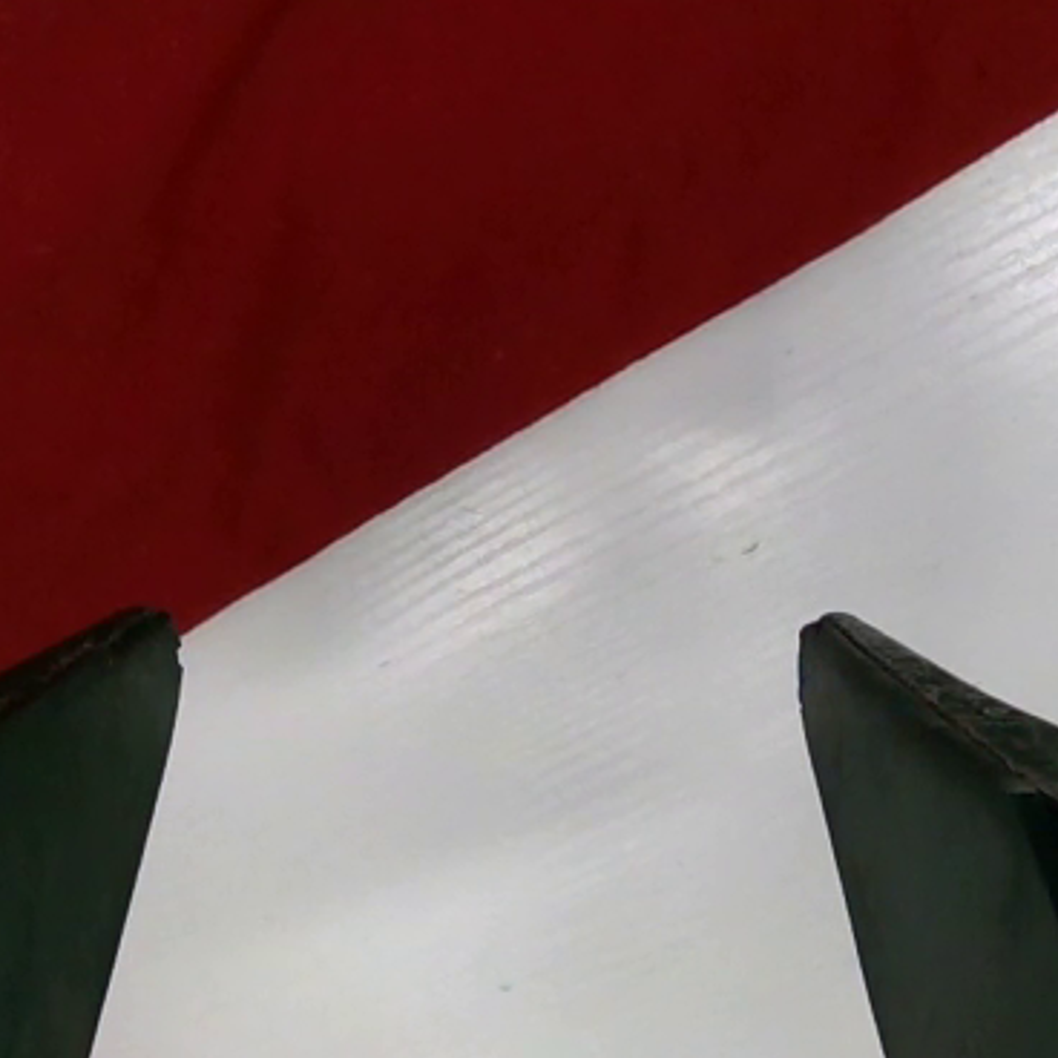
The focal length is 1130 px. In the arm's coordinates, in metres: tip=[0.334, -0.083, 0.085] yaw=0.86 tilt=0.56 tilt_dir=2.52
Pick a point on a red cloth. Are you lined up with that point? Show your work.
Red cloth: pixel (125, 182)
Spot straight below the gripper: (521, 463)
Error right in the image ~ -0.068 m
Error up in the image ~ 0.053 m
Image right, in the arm's axes = (cos(yaw), sin(yaw)) = (cos(0.86), sin(0.86)) = (0.652, 0.758)
Image up, in the arm's axes = (-sin(yaw), cos(yaw)) = (-0.758, 0.652)
Move = error right * image right + error up * image up = -0.068 * (0.652, 0.758) + 0.053 * (-0.758, 0.652) = (-0.085, -0.017) m
New position = tip + move = (0.334, -0.083) + (-0.085, -0.017) = (0.249, -0.100) m
Length of the move = sqrt((-0.085)**2 + (-0.017)**2) = 0.087 m
Lined up (within 0.02 m)? 0.087 >= 0.02, so no
